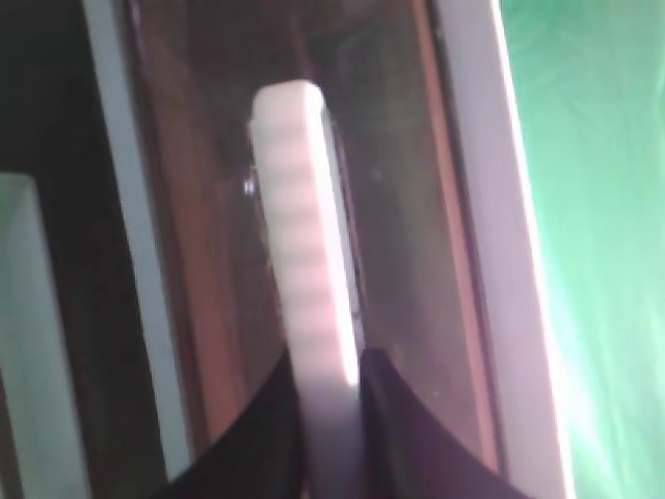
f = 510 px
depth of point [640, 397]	34.7 centimeters
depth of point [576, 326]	35.0 centimeters
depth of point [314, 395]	9.2 centimeters
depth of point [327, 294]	9.1 centimeters
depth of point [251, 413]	8.5 centimeters
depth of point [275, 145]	9.0 centimeters
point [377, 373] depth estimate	10.0 centimeters
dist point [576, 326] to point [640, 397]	6.3 centimeters
